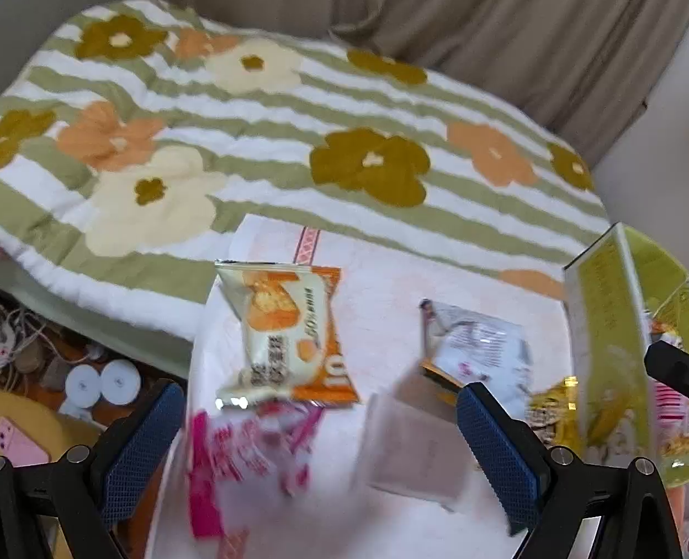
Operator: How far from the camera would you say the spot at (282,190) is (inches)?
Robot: 22.9 in
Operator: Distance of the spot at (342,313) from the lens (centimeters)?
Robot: 30.8 cm
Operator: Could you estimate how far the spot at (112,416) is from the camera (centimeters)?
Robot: 71.8 cm
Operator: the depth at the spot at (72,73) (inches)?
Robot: 21.0 in
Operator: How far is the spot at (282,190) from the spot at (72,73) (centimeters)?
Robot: 69.6 cm
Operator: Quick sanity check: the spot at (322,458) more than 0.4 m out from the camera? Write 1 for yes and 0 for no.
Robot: 0
